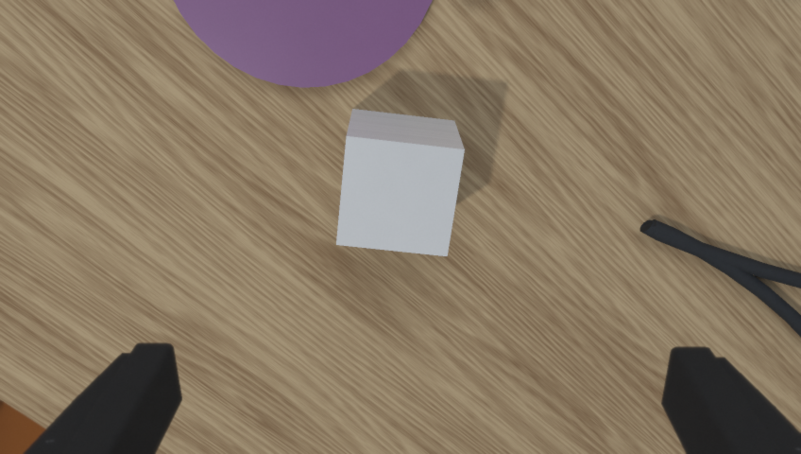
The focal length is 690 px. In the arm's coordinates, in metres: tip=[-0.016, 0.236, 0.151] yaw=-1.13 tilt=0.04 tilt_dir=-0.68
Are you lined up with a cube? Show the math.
Cube: at (400, 183)
Spot straight below the gripper: (407, 179)
Error right in the picture ≈ -0.002 m
Error up in the picture ≈ -0.001 m
Picture right, in the arm's axes = (cos(yaw), sin(yaw)) = (cos(-1.13), sin(-1.13)) = (0.427, -0.904)
Picture up, in the arm's axes = (-sin(yaw), cos(yaw)) = (0.904, 0.427)
Move = error right × picture right + error up × picture up = -0.002 × (0.427, -0.904) + (-0.001) × (0.904, 0.427) = (-0.002, 0.001) m
Target = tip + move = (-0.016, 0.236) + (-0.002, 0.001) = (-0.018, 0.237) m
Length of the move = √((-0.002)² + 0.001²) = 0.002 m
Lined up (within 0.02 m)? 0.002 < 0.02, so yes
